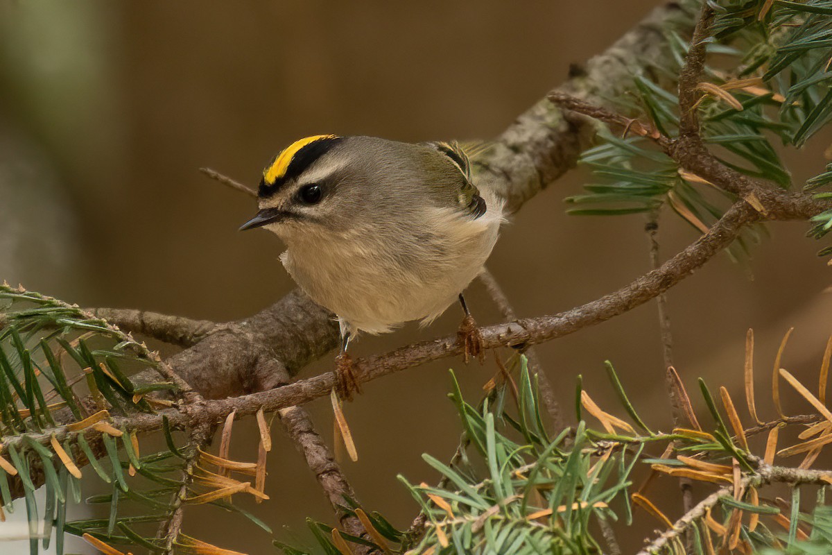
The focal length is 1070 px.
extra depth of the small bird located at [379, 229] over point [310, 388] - 4cm
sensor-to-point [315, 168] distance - 24cm
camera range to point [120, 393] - 18cm
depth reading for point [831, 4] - 17cm
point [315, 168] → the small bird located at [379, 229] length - 2cm
